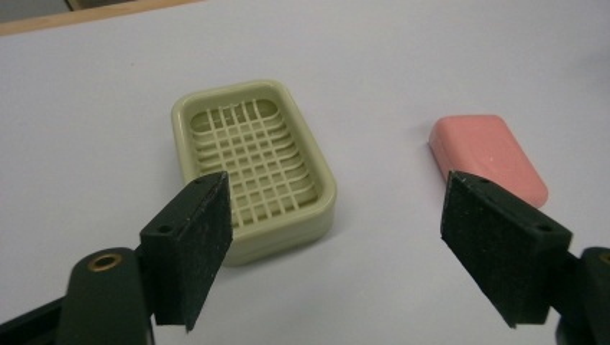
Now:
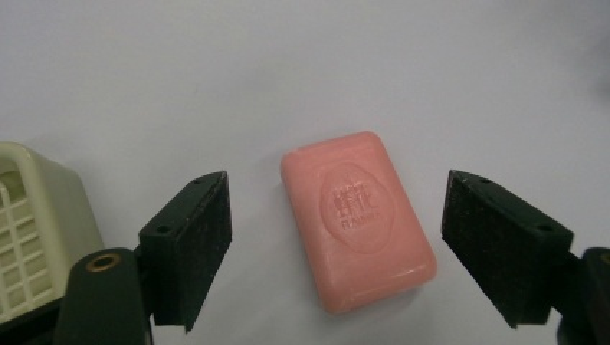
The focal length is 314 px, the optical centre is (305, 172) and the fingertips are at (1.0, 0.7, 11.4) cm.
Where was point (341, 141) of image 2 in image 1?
[479, 117]
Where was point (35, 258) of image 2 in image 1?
[295, 168]
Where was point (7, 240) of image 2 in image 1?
[264, 144]
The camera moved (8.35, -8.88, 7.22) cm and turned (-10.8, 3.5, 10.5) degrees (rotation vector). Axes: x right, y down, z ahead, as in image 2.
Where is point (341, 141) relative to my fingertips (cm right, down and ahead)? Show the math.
Match in image 1: (479, 117)
Lens distortion: small
Without the rotation = (479, 117) rotated by (10.8, -3.5, -10.5) degrees = (446, 25)
Disparity in y = 25 - 141 = -116 px
Pixels from centre = 25 - 172 = -147 px
Depth = (focal length · move down - pixels from centre · move ahead) / disparity = (314 · (-8.88) - (-147) · 7.22) / (-116) = (-2788.32 - (-1061.34)) / (-116) = -1726.98 / (-116) = 14.9 cm
Right of the camera = (x - centre x) · depth / focal length = (341 - 305) · 14.9 / 314 = 1.7 cm
Down from the camera = (y - centre y) · depth / focal length = (141 - 172) · 14.9 / 314 = -1.5 cm
From the fingertips = (right, down, depth) - fingertips = (1.7, -1.5, 14.9) - (1.0, 0.7, 11.4) = (0.7, -2.2, 3.5) cm
Between the fingers? no
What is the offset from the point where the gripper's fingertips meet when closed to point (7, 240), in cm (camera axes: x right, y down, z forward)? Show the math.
Match in image 1: (264, 144)
Lens distortion: small
Without the rotation = (264, 144) rotated by (10.8, -3.5, -10.5) degrees = (232, 93)
Disparity in x = 232 - 7 = 225 px
Pixels from centre = 232 - 305 = -73 px
Depth = (focal length · move right - pixels from centre · move ahead) / disparity = (314 · 8.35 - (-73) · 7.22) / 225 = (2621.9 - (-527.06)) / 225 = 3148.96 / 225 = 14.0 cm
Right of the camera = (x - centre x) · depth / focal length = (7 - 305) · 14.0 / 314 = -13.3 cm
Down from the camera = (y - centre y) · depth / focal length = (240 - 172) · 14.0 / 314 = 3.0 cm
From the fingertips = (right, down, depth) - fingertips = (-13.3, 3.0, 14.0) - (1.0, 0.7, 11.4) = (-14.3, 2.3, 2.6) cm
Between the fingers? no
